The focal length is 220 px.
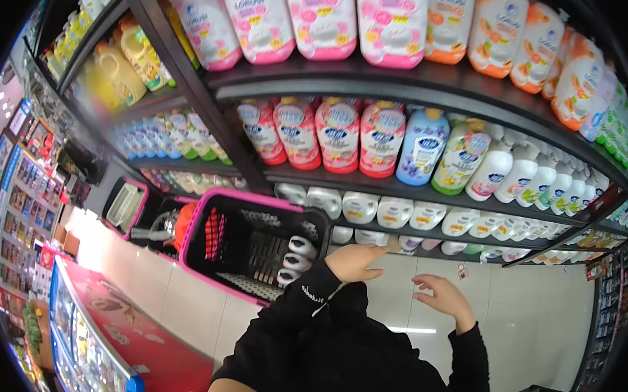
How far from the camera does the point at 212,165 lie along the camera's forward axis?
2.455 feet

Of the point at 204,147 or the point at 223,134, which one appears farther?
the point at 204,147

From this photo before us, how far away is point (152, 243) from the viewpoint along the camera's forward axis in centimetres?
103.1

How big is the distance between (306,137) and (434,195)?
0.411m

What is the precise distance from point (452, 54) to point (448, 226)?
2.222 feet

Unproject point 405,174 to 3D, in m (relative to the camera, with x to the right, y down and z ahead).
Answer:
(0.238, -0.058, 0.540)

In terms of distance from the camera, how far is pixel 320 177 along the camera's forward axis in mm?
682

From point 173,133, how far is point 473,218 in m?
1.117

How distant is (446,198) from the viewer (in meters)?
0.581

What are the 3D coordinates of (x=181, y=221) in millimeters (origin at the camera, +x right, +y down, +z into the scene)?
(-665, 128, 956)

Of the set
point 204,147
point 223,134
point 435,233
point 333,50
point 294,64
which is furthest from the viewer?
point 435,233

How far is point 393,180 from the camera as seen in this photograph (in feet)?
1.977

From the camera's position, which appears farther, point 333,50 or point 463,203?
point 463,203

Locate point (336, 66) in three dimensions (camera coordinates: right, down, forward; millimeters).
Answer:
(40, -234, 348)

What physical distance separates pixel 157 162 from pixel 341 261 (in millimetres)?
996

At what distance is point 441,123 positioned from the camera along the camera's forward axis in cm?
38.7

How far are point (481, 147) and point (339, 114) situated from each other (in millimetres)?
321

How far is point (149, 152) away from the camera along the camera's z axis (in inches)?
30.21

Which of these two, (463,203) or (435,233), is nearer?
(463,203)

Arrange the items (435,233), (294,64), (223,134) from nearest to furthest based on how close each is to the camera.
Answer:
1. (294,64)
2. (223,134)
3. (435,233)

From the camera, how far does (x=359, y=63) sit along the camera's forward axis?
337mm

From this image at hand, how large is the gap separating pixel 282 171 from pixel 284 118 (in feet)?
0.775

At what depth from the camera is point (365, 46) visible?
278mm
